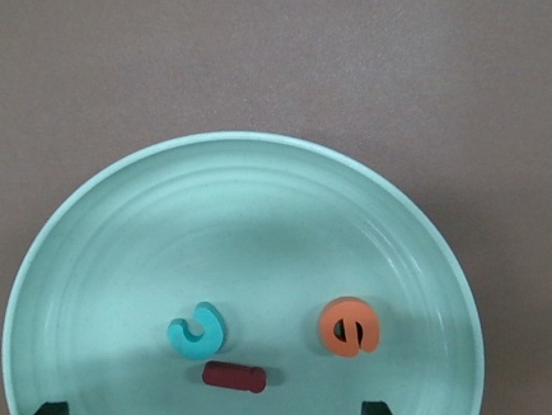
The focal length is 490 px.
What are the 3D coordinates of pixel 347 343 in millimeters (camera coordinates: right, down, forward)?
(31, 58, 211)

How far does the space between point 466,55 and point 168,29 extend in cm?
12.6

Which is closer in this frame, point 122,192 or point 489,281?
point 122,192

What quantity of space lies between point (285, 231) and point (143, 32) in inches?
4.14

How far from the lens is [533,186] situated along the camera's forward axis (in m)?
0.218

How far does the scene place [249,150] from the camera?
7.77 inches

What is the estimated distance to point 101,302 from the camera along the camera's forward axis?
0.709ft

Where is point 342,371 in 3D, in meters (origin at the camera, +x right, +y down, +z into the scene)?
(0.030, 0.073, 0.220)

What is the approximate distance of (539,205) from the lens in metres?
0.218

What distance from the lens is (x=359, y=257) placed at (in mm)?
214

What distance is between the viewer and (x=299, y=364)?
221 mm

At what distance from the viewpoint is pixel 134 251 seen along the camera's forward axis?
0.214 metres

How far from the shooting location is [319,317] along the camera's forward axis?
21.6 centimetres

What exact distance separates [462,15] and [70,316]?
0.212m

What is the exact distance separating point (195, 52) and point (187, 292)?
104 millimetres

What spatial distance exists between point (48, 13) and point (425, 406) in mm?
236

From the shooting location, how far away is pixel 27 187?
218mm

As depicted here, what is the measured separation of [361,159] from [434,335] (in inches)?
3.18

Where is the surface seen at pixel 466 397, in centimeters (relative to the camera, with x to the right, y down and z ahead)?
(7.7, 7.8, 20.2)
